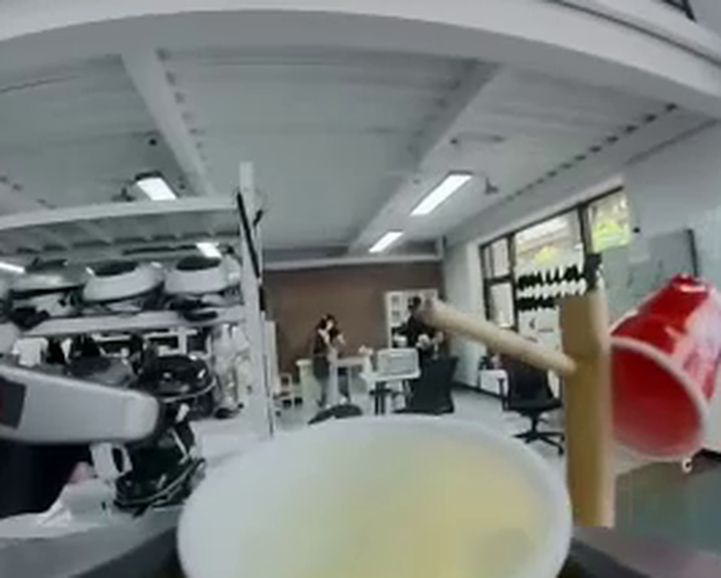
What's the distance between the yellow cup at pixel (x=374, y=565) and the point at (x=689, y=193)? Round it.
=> 13 feet
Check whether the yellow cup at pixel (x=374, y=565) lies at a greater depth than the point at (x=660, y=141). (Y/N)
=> N
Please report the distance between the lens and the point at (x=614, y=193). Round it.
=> 12 feet
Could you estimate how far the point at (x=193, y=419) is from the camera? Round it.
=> 5 feet
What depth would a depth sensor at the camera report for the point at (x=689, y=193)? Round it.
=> 9 feet
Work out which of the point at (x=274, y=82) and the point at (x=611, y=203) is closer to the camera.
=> the point at (x=274, y=82)
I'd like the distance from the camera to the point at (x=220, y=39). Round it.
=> 5 feet
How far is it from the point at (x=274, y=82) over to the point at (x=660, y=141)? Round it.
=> 10 feet
